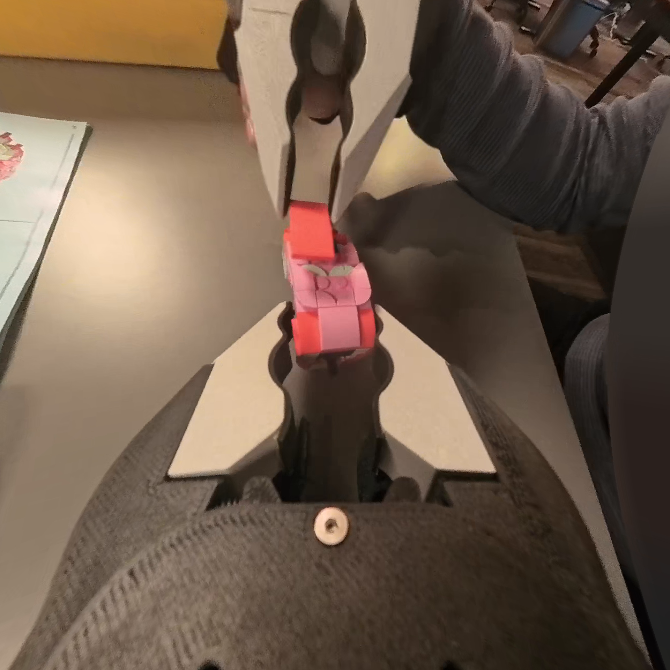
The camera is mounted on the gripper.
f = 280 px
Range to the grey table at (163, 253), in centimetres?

17.3 centimetres

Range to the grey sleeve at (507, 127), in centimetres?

21.4 centimetres

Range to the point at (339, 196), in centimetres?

11.6 centimetres

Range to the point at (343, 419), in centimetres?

15.6 centimetres

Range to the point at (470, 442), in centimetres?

6.9 centimetres

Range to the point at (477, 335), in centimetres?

20.4 centimetres

